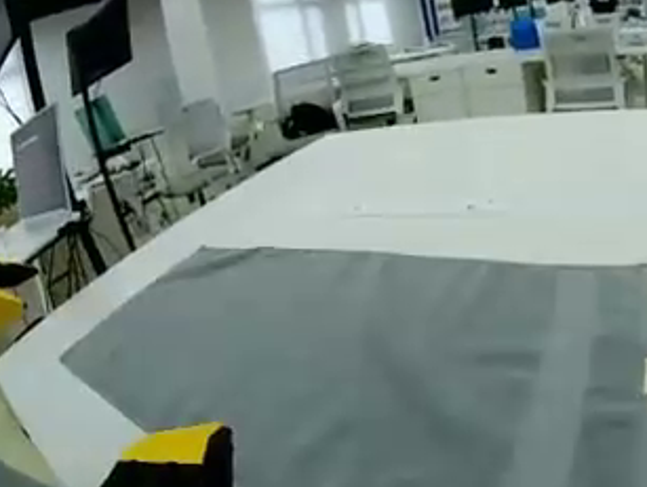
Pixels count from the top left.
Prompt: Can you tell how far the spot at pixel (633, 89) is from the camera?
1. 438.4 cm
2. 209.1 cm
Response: 2

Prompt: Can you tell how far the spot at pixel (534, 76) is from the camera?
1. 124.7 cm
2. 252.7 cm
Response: 2

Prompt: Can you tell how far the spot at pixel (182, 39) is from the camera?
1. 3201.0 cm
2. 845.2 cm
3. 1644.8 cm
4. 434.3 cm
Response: 4

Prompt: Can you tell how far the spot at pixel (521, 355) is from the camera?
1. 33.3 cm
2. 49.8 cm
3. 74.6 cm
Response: 1

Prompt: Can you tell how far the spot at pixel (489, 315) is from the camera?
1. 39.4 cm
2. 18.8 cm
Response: 1

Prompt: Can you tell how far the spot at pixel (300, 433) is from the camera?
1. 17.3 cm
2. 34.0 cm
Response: 2

